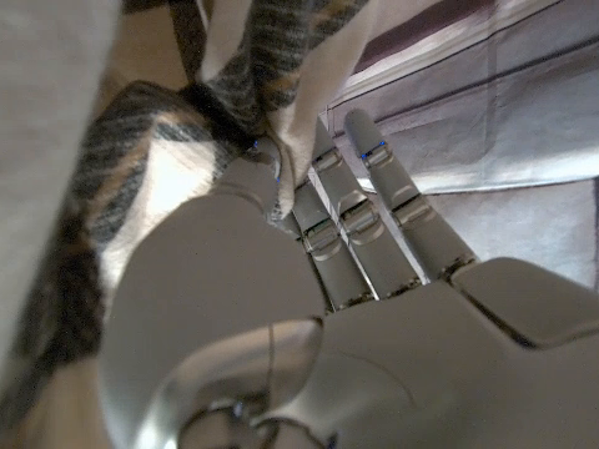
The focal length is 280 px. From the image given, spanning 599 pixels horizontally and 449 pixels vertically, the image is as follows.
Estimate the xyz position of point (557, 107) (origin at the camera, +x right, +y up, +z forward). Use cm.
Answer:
(26.3, 10.9, 27.5)

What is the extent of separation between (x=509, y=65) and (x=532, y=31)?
32 mm

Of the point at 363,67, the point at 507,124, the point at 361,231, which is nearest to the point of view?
the point at 361,231

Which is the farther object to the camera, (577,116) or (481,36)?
(481,36)

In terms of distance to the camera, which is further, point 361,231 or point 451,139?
point 451,139

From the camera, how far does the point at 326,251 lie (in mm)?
114

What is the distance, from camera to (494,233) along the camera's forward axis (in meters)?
0.341

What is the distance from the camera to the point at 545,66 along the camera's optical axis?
28.4 cm

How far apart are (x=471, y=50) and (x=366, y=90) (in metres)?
0.166

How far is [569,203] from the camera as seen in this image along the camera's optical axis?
0.936 feet

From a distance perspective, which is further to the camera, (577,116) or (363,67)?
(363,67)

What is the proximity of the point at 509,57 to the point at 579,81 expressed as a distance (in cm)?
7.6

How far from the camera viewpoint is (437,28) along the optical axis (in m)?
0.377

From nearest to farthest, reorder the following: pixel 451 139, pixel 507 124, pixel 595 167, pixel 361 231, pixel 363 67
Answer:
1. pixel 361 231
2. pixel 595 167
3. pixel 507 124
4. pixel 451 139
5. pixel 363 67

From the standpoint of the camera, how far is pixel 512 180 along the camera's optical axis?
0.310 metres

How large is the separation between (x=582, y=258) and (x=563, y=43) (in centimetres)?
21.0

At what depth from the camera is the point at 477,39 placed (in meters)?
0.339

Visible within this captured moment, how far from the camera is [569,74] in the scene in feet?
0.880

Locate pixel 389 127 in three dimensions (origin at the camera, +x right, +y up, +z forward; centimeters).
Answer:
(14.9, 14.5, 45.2)

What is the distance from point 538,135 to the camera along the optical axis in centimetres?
28.7

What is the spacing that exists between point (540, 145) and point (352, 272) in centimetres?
31.0

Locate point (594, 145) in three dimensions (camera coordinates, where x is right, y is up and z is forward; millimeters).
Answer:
(283, 70, 256)

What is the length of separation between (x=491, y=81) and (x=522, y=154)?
0.092 metres
